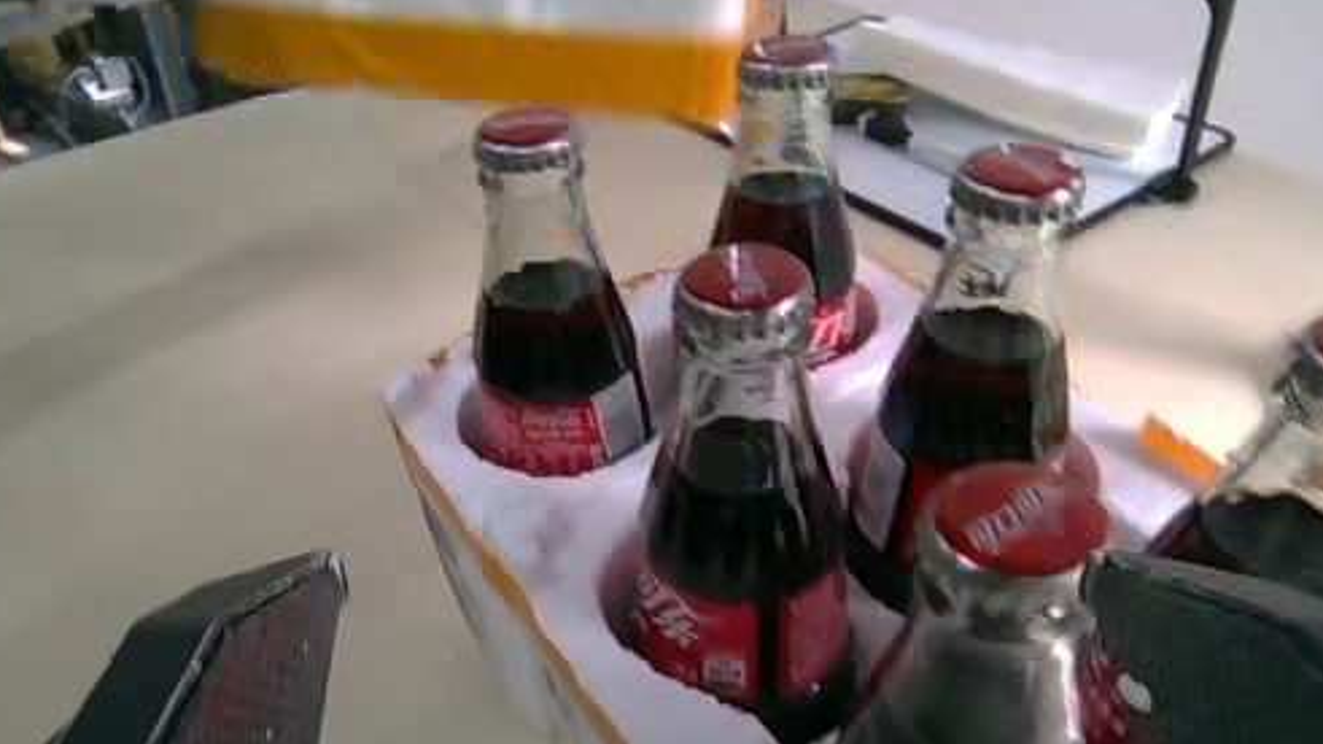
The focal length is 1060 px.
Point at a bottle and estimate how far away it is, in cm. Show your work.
Location: (739, 591)
Edge pixels: (642, 507), (835, 491)
Span in the image = √((835 - 642)² + (507 - 491)²) = 194 px
Actual span ≈ 4.3 cm
Depth = focal length × actual span / span in the image = 1060 × 4.3 / 194 = 23.5 cm
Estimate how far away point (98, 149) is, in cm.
75.5
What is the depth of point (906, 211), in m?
0.561
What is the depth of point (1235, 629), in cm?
7.9
